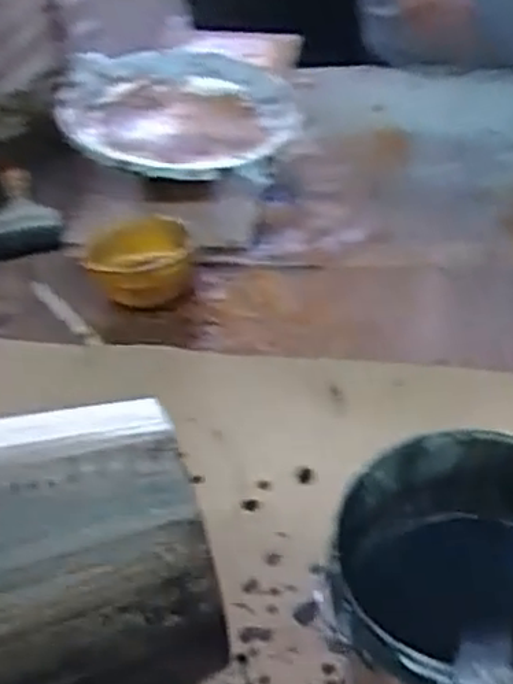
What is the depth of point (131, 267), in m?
0.927
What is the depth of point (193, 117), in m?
1.141
